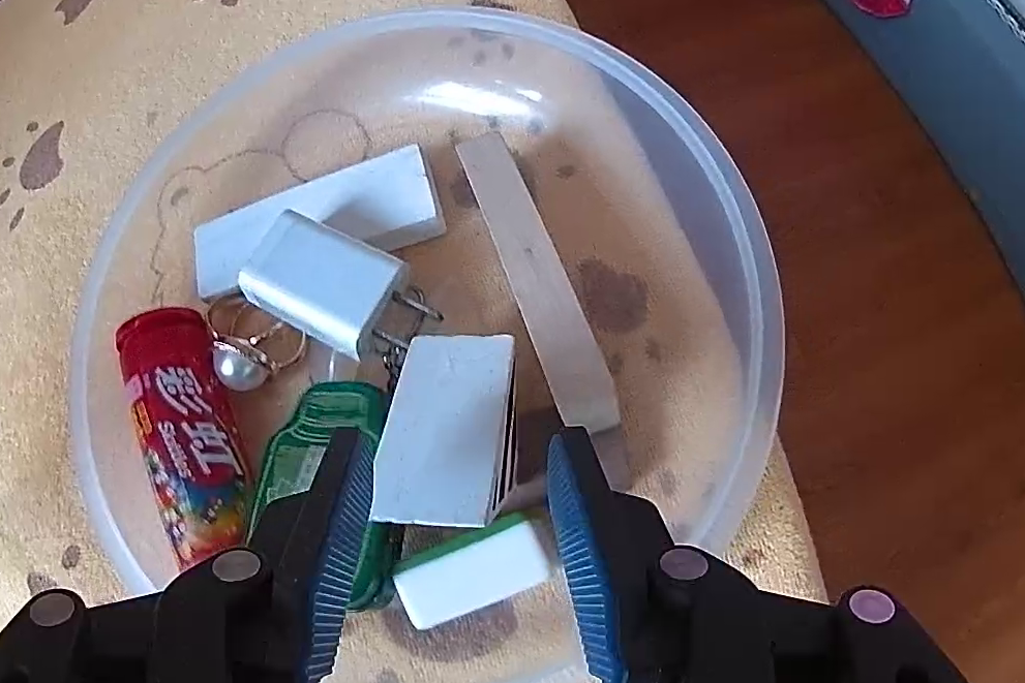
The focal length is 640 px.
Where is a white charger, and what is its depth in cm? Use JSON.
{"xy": [322, 291], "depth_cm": 17.8}
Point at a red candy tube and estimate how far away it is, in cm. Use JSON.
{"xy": [182, 431], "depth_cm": 18.0}
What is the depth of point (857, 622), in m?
0.061
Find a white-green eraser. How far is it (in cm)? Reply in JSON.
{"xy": [472, 570], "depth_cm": 14.8}
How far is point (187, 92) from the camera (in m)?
0.276
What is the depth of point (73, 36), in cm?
32.7
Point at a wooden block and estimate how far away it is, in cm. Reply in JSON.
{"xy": [539, 276], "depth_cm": 16.2}
